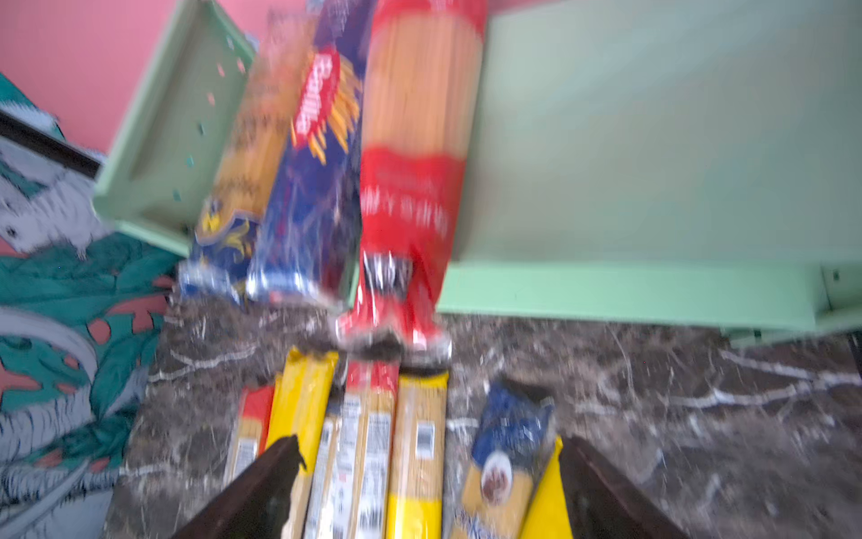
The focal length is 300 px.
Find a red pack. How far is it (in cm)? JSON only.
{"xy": [426, 36], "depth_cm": 19.7}
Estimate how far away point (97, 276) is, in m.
0.616
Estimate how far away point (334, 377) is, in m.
0.502
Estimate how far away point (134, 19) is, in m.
0.364
